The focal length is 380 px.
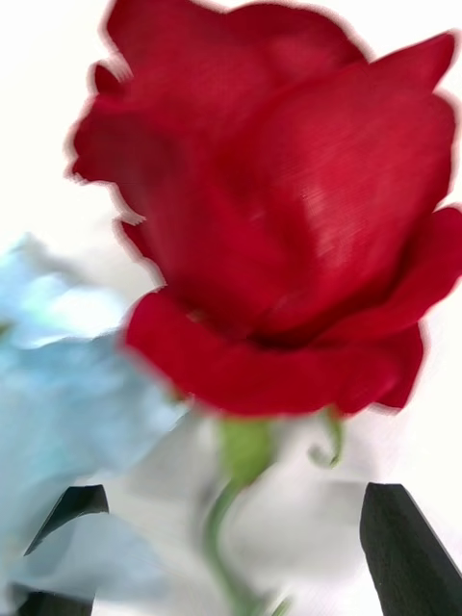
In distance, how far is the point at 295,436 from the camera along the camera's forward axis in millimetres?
110

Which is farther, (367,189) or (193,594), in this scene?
(193,594)

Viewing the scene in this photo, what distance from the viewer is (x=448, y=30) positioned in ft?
0.370

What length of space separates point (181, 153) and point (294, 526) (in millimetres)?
104

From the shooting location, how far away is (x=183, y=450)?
0.377 ft

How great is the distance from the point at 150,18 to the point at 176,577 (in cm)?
13.6

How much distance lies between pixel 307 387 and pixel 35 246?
0.374 ft

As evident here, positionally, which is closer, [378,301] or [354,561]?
[378,301]

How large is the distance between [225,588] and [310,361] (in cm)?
9.3

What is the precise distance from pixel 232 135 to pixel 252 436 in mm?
46

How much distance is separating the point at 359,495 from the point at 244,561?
0.039m

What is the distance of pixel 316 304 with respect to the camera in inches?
2.41

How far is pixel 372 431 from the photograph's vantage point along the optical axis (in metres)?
0.107

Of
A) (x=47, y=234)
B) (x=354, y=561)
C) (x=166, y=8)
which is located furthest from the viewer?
(x=47, y=234)

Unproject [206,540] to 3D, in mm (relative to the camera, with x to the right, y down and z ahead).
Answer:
(-6, 69, 111)

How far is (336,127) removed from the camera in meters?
0.051

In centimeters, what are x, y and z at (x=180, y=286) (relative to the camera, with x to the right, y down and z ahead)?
(-0.9, -0.5, 7.5)

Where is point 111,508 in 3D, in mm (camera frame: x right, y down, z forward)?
(-36, 62, 117)

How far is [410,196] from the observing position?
0.061 metres

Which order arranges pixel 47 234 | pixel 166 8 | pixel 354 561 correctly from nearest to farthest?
pixel 166 8 → pixel 354 561 → pixel 47 234

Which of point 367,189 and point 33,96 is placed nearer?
point 367,189

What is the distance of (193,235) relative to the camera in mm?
63

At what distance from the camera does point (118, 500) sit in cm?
11.7
